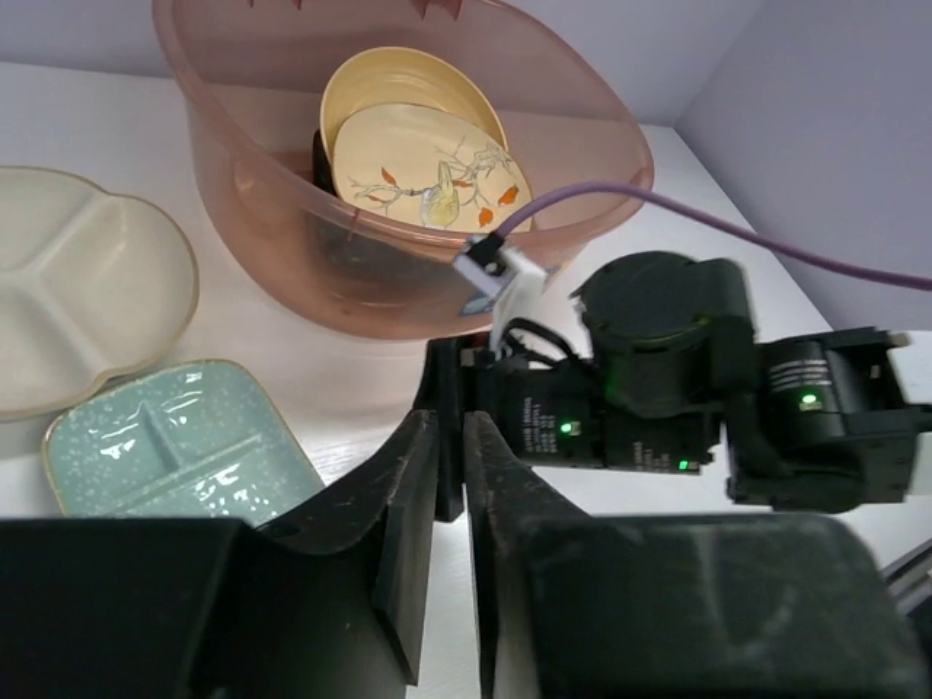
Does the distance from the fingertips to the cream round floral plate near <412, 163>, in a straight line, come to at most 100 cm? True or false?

true

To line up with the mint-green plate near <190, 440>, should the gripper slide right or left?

left

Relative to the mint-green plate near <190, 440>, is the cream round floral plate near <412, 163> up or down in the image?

up

